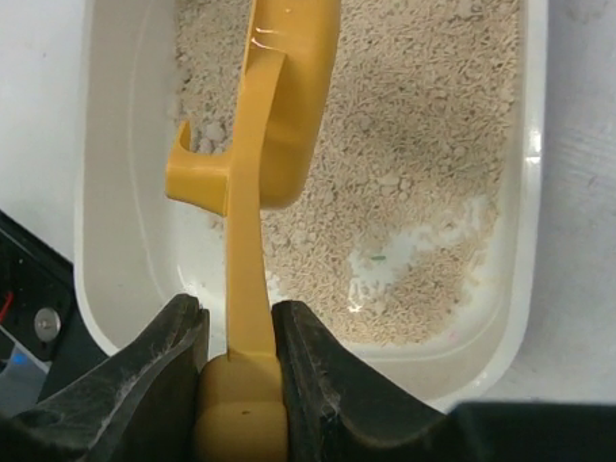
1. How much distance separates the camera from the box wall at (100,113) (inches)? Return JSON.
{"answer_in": 15.3}
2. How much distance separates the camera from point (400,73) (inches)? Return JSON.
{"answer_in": 14.2}
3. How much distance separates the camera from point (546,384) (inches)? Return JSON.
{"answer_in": 13.1}
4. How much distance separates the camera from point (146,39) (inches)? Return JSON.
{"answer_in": 16.7}
